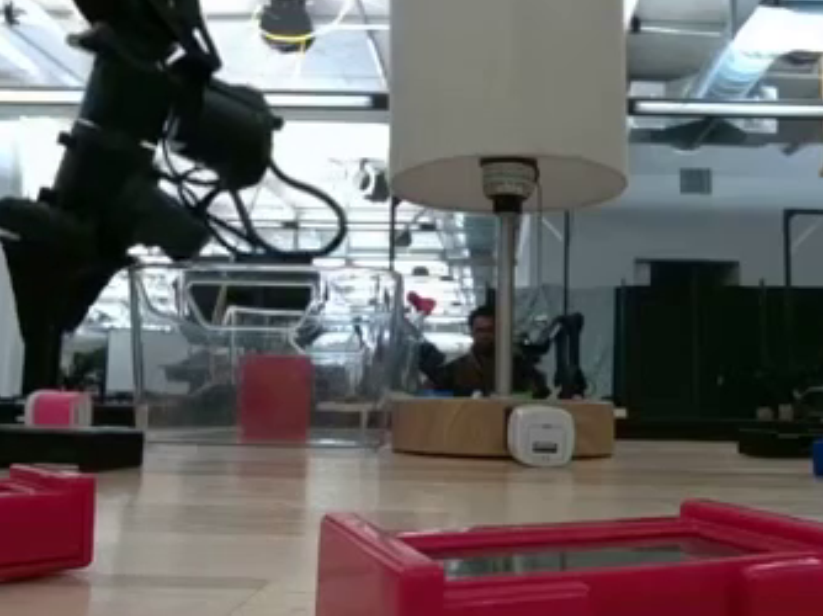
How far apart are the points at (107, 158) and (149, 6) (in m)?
0.111
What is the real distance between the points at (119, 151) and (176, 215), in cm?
5.7
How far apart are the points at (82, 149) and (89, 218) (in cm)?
6.9
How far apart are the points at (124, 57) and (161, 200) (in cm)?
9.9
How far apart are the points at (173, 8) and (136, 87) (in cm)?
6.4
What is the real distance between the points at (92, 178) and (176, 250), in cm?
7.2
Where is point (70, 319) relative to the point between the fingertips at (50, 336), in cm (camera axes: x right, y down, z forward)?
-0.1, -1.2, 3.0
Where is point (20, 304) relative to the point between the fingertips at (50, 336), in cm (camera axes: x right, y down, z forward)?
0.4, -2.3, -4.4
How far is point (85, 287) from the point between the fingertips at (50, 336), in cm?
5.0
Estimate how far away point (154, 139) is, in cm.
57.8
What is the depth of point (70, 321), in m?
0.619
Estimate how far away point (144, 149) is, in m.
0.572
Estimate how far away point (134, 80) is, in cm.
55.5
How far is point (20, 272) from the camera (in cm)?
53.6
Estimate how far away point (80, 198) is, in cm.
55.6
